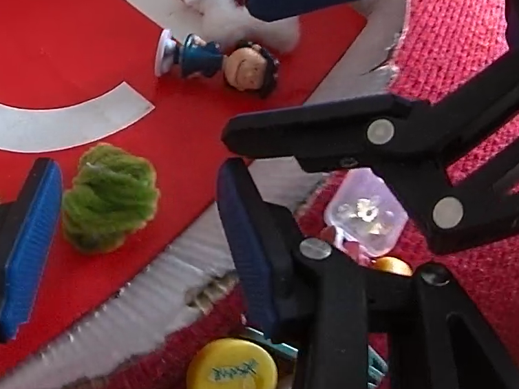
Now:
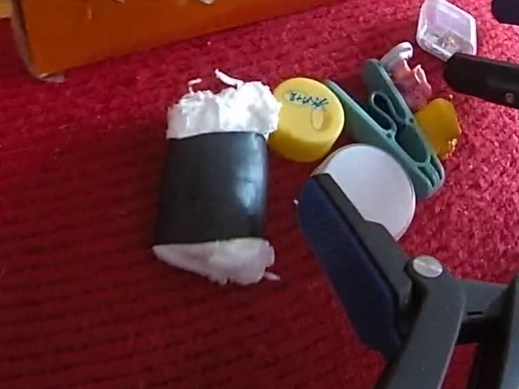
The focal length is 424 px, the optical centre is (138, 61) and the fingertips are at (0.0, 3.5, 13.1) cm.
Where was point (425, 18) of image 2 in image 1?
[342, 202]
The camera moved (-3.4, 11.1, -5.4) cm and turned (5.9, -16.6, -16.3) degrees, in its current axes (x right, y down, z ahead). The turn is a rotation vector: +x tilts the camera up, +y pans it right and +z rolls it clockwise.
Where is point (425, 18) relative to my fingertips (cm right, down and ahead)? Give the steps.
Match in image 1: (342, 202)
Lens distortion: too large to triangulate
Depth ≈ 17.8 cm
Right of the camera ≈ 14.5 cm
Down from the camera ≈ -2.1 cm
From the fingertips = (right, down, depth) - fingertips = (14.5, -2.1, 17.8) - (0.0, 3.5, 13.1) = (14.5, -5.6, 4.7) cm
Is that point where the fingertips would close? no
